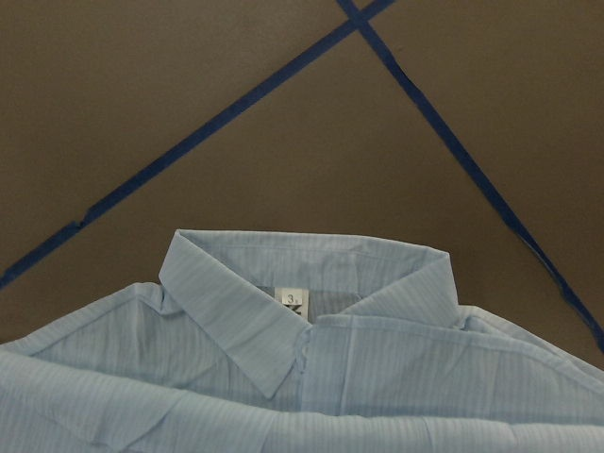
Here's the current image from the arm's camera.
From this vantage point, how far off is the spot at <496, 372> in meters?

0.304

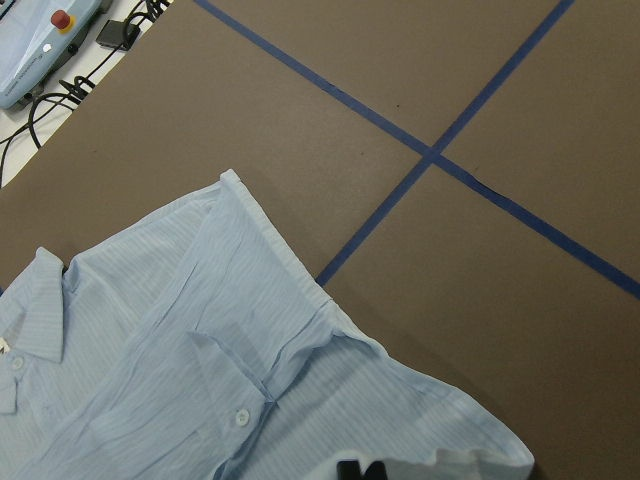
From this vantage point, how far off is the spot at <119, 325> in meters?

0.442

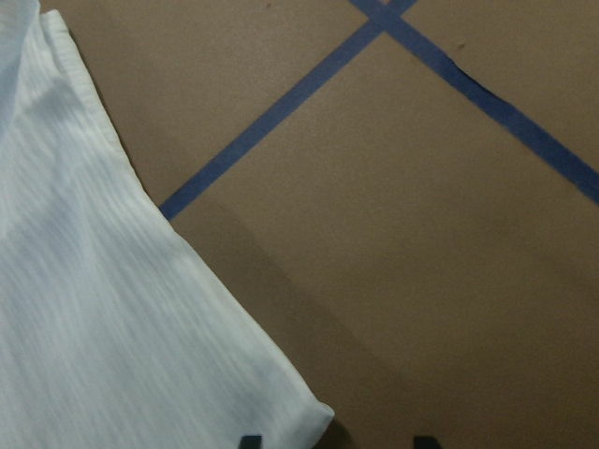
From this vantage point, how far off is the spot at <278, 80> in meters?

0.212

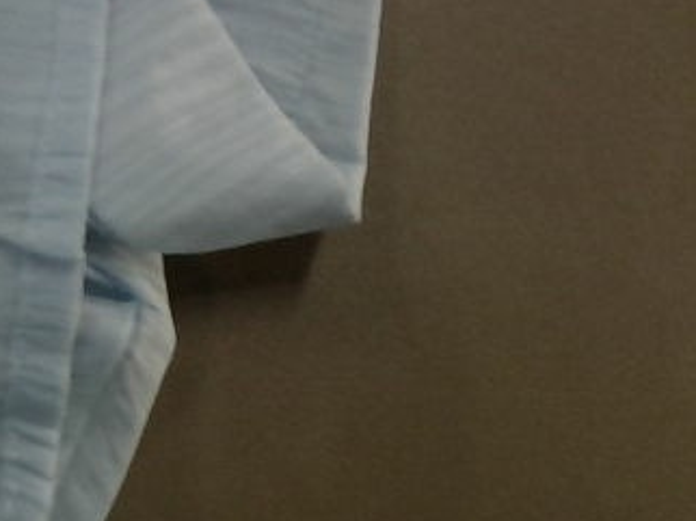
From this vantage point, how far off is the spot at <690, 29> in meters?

0.241

